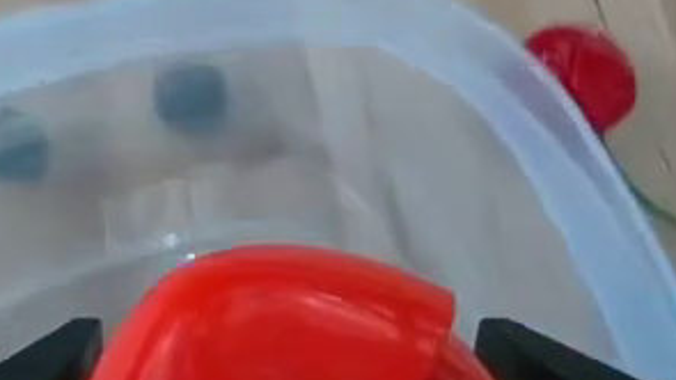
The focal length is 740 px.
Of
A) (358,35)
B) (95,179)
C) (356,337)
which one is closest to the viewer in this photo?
(356,337)

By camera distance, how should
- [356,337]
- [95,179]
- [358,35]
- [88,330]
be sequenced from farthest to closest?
[358,35] → [95,179] → [88,330] → [356,337]

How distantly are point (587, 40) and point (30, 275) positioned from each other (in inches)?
4.88

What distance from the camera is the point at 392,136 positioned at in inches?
6.54

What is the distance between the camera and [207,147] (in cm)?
15.5

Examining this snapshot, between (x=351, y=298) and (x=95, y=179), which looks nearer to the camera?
(x=351, y=298)

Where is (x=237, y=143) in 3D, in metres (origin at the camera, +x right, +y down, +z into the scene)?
(-0.022, -0.010, 0.157)

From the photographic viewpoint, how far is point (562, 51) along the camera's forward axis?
0.161m

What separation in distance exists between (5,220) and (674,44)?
6.22 inches

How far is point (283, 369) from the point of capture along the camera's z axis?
6.6 centimetres

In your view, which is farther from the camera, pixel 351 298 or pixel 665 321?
pixel 665 321

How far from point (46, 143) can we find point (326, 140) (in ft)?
0.193

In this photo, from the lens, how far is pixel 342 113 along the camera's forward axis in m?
0.164

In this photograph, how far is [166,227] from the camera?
149 mm

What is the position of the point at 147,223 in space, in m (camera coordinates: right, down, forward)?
(-0.039, 0.007, 0.148)

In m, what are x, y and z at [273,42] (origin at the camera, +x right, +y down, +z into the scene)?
(-0.015, -0.032, 0.163)

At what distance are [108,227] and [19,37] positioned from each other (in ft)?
0.146

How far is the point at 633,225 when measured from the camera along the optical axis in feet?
0.577

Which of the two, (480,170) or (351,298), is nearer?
(351,298)

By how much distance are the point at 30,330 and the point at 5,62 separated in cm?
5.6

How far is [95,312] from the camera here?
0.142 m

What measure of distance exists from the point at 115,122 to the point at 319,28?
0.050 meters

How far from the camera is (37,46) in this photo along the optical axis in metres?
0.150
